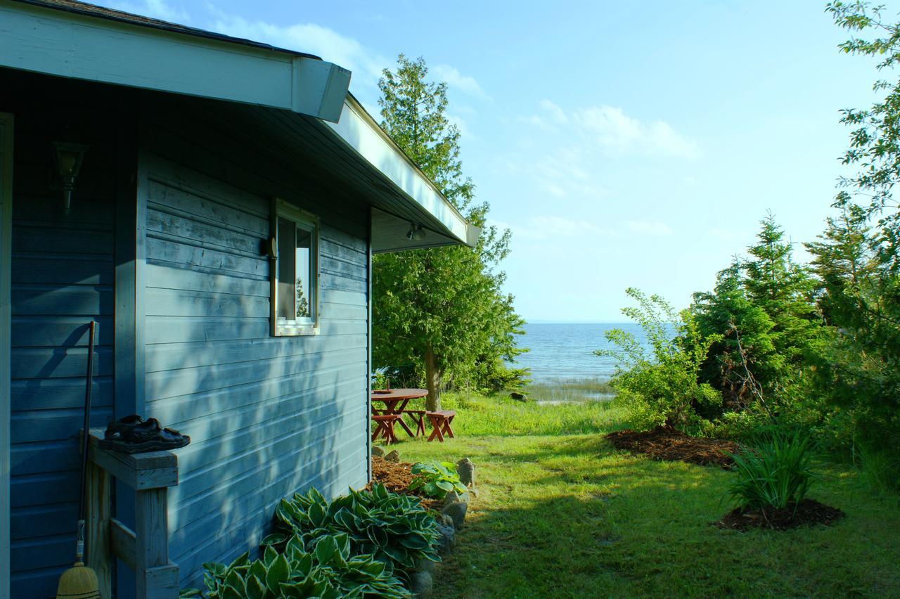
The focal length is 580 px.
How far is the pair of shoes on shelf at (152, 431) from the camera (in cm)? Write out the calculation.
Edge pixels: (103, 438), (190, 438)
Actual span ≈ 33.9 cm
Span in the image = 190 - 103 = 87 px
Depth = focal length × actual span / span in the image = 580 × 33.9 / 87 = 226.0 cm
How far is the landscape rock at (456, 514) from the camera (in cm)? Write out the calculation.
Edge pixels: (458, 501), (458, 529)
Actual span ≈ 25.3 cm
Span in the image = 529 - 501 = 28 px
Depth = focal length × actual span / span in the image = 580 × 25.3 / 28 = 524.1 cm
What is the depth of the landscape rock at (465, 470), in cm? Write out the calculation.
Edge pixels: (466, 457), (465, 486)
Actual span ≈ 32.4 cm
Span in the image = √((466 - 465)² + (486 - 457)²) = 29 px
Depth = focal length × actual span / span in the image = 580 × 32.4 / 29 = 648.0 cm
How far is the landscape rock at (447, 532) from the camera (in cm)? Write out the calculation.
Edge pixels: (444, 515), (448, 553)
Actual span ≈ 30.9 cm
Span in the image = √((448 - 444)² + (553 - 515)²) = 38 px
Depth = focal length × actual span / span in the image = 580 × 30.9 / 38 = 471.6 cm
